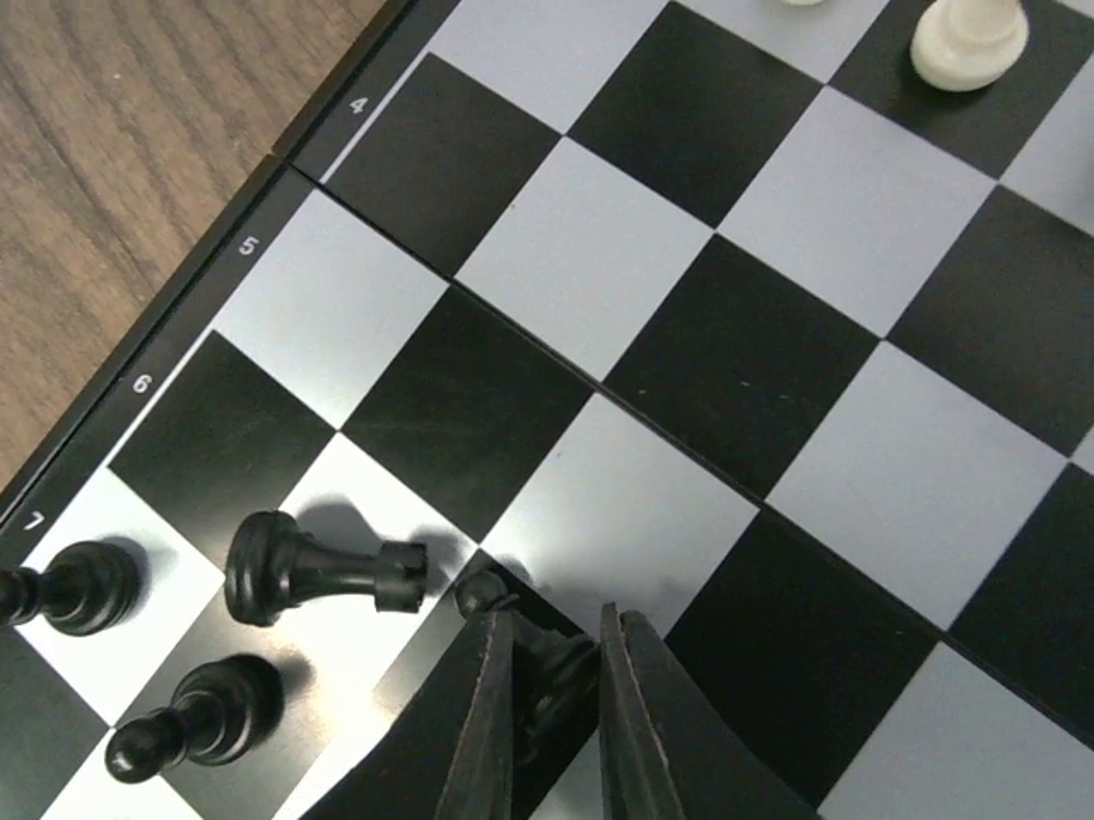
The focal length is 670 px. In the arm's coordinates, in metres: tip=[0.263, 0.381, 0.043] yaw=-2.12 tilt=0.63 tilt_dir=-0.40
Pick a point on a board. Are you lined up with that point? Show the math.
Board: at (662, 308)
Spot straight below the gripper: (561, 640)
Offset right in the image ~ 0.018 m
Offset up in the image ~ 0.053 m
Image right, in the arm's axes = (cos(yaw), sin(yaw)) = (cos(-2.12), sin(-2.12)) = (-0.522, -0.853)
Image up, in the arm's axes = (-sin(yaw), cos(yaw)) = (0.853, -0.522)
Move = offset right * image right + offset up * image up = 0.018 * (-0.522, -0.853) + 0.053 * (0.853, -0.522) = (0.036, -0.043) m
Goal = tip + move = (0.263, 0.381) + (0.036, -0.043) = (0.299, 0.338) m
Length of the move = sqrt(0.036**2 + (-0.043)**2) = 0.056 m
Lined up (within 0.02 m)? 0.056 >= 0.02, so no
